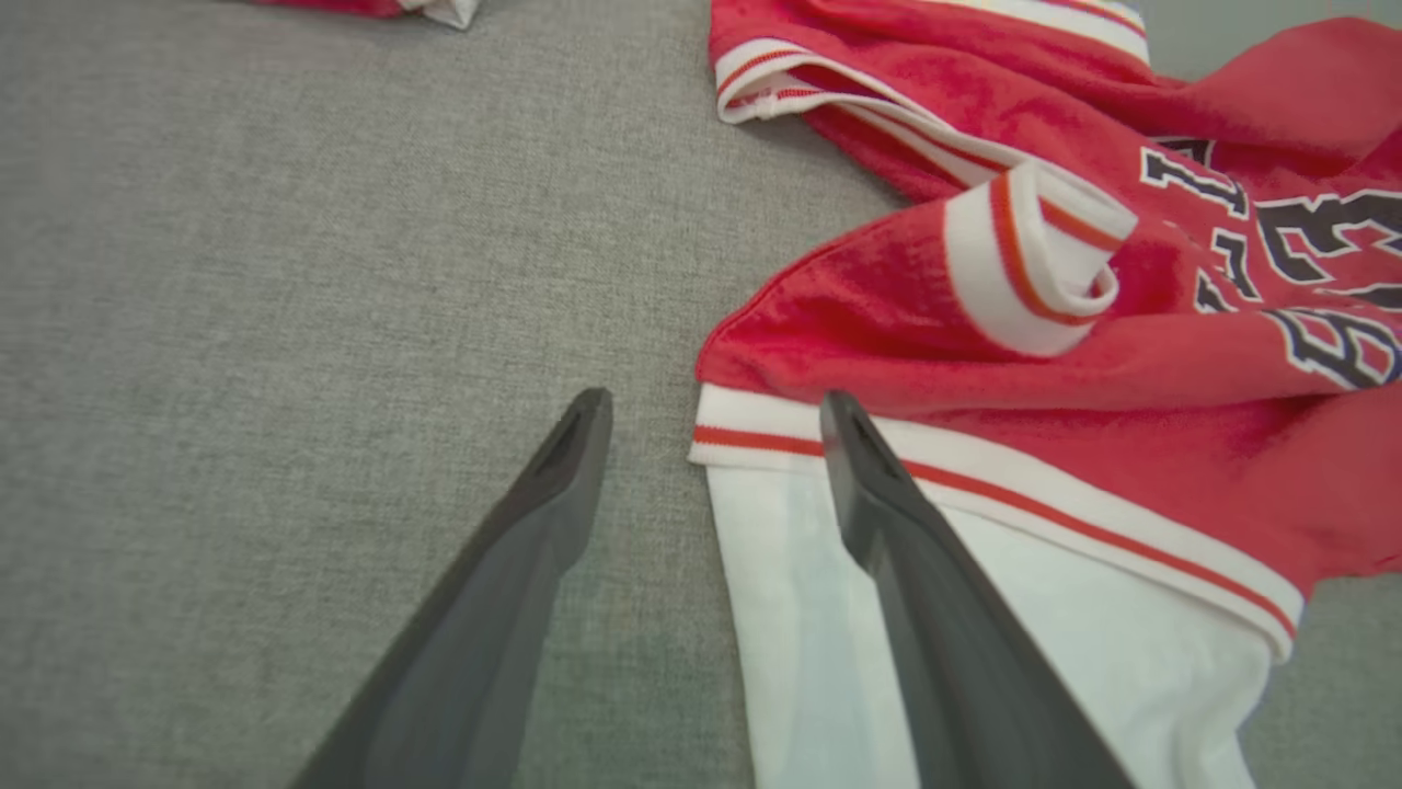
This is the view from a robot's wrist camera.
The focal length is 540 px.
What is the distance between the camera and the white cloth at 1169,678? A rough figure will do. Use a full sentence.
The distance between the camera and the white cloth at 1169,678 comes out to 0.12 metres.
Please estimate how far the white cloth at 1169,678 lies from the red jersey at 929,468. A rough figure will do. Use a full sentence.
A string stretched from the white cloth at 1169,678 to the red jersey at 929,468 would measure 0.07 metres.
